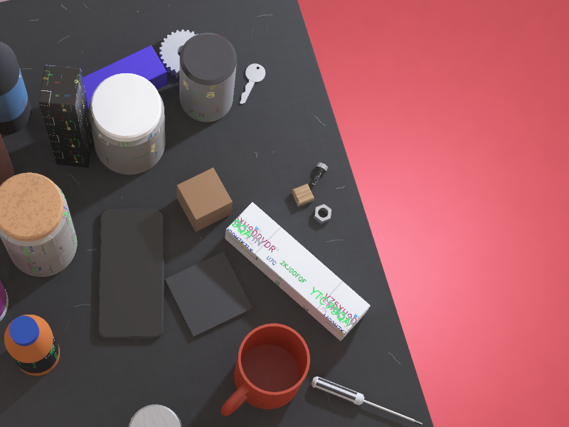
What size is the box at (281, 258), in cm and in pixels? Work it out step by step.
Actual size ≈ 18.5 cm
Edge pixels: (236, 218), (355, 323)
Size in pixels = √((355 − 236)² + (323 − 218)²) = 159 px
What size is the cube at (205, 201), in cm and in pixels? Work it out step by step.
Actual size ≈ 6.1 cm
Edge pixels: (193, 177), (215, 221)
Size in pixels = √((215 − 193)² + (221 − 177)²) = 49 px
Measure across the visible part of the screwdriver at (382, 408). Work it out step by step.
Actual size ≈ 13.6 cm
Edge pixels: (312, 380), (422, 424)
Size in pixels = √((422 − 312)² + (424 − 380)²) = 118 px
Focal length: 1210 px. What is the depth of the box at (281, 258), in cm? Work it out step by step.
Distance = focal length × actual size / size in pixels = 1210 × 18.5 / 159 = 140.8 cm
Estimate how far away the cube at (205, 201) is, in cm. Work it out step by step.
Distance = focal length × actual size / size in pixels = 1210 × 6.1 / 49 = 150.6 cm
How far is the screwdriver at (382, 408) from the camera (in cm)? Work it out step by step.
Distance = focal length × actual size / size in pixels = 1210 × 13.6 / 118 = 139.5 cm
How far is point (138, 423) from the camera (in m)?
1.278
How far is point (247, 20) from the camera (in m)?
1.550
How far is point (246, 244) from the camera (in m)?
1.417
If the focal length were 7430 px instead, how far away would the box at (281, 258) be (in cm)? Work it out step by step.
Distance = focal length × actual size / size in pixels = 7430 × 18.5 / 159 = 864.5 cm
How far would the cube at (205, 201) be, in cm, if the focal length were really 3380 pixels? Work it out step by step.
Distance = focal length × actual size / size in pixels = 3380 × 6.1 / 49 = 420.8 cm
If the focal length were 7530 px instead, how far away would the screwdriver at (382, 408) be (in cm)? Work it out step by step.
Distance = focal length × actual size / size in pixels = 7530 × 13.6 / 118 = 867.9 cm
